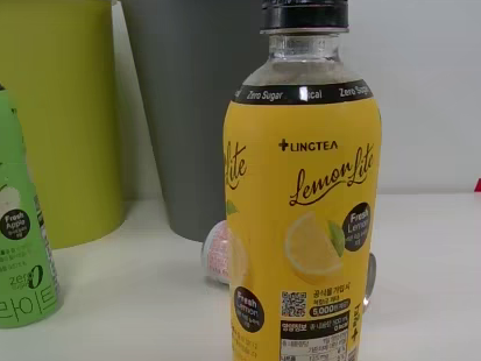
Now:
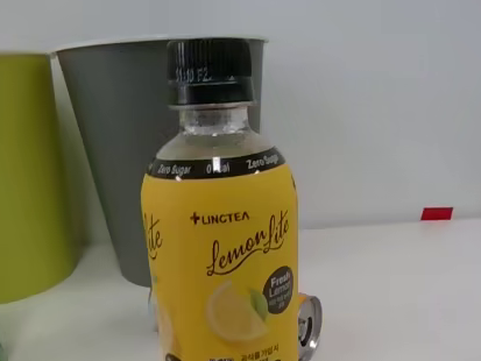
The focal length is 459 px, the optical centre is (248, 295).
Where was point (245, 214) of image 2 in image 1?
[334, 144]
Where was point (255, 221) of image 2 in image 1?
[343, 152]
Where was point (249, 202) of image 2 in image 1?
[339, 131]
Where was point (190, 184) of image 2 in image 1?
[281, 110]
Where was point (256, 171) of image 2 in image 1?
[347, 101]
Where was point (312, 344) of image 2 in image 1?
[365, 300]
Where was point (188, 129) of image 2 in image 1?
[278, 56]
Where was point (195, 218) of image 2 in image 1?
[283, 145]
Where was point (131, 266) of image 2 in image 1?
[181, 219]
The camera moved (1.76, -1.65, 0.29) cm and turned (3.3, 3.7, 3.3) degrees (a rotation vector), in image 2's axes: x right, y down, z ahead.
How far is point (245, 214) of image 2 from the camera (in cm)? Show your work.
Match in image 1: (334, 144)
Lens distortion: small
Corrected for the turn = (334, 144) rotated by (-3.3, -3.7, -3.3) degrees = (295, 170)
Shift in x = 295 - 245 = 50 px
Pixels from centre = 295 - 248 = 47 px
Depth = (focal length * move right - pixels from centre * move ahead) / shift = (459 * 1.76 - 47 * 0.29) / 50 = (807.84 - 13.63) / 50 = 794.21 / 50 = 15.9 cm
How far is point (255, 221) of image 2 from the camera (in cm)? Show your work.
Match in image 1: (343, 152)
Lens distortion: small
Corrected for the turn = (343, 152) rotated by (-3.3, -3.7, -3.3) degrees = (304, 178)
Shift in x = 304 - 255 = 49 px
Pixels from centre = 304 - 248 = 56 px
Depth = (focal length * move right - pixels from centre * move ahead) / shift = (459 * 1.76 - 56 * 0.29) / 49 = (807.84 - 16.24) / 49 = 791.6 / 49 = 16.2 cm
